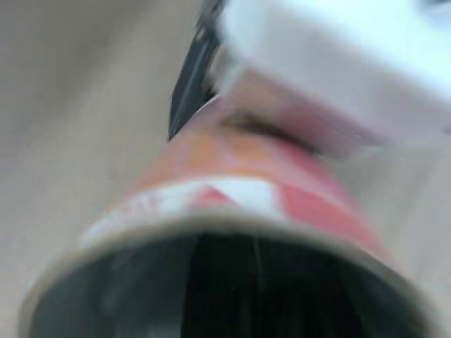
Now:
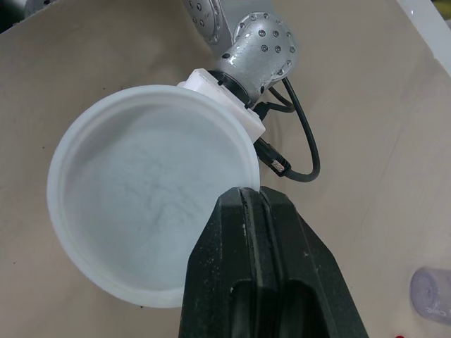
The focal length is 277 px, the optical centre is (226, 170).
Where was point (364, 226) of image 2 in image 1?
out of view
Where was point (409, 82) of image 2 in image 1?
out of view
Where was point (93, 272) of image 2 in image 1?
moved
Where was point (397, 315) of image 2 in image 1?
out of view
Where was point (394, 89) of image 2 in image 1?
out of view
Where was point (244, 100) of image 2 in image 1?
moved
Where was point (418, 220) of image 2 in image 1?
out of view
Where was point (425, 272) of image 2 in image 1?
out of view
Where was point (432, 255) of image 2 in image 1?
out of view
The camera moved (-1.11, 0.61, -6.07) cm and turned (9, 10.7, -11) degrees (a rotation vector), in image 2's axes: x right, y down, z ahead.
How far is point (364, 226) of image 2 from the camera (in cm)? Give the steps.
Match in image 1: out of view, so can't triangulate
Estimated depth ≈ 33.4 cm
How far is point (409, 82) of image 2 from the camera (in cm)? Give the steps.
Match in image 1: out of view, so can't triangulate
Estimated depth ≈ 43.9 cm
